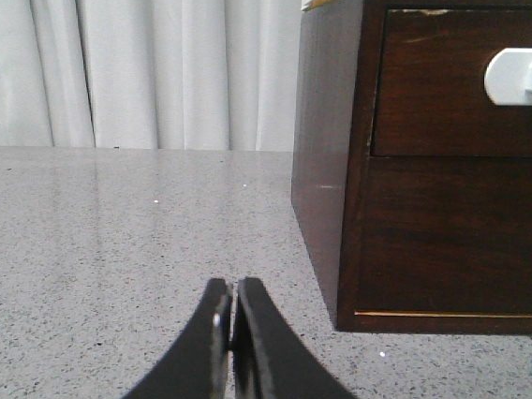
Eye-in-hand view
[request] Give me the range from the camera to the drawer at (434,111).
(1) 0.976 m
(2) 0.501 m
(3) 0.258 m
[reply] 3
[request] For the drawer at (434,111), what's the left/right correction for the gripper?
(1) 0.113 m left
(2) 0.113 m right
[reply] 2
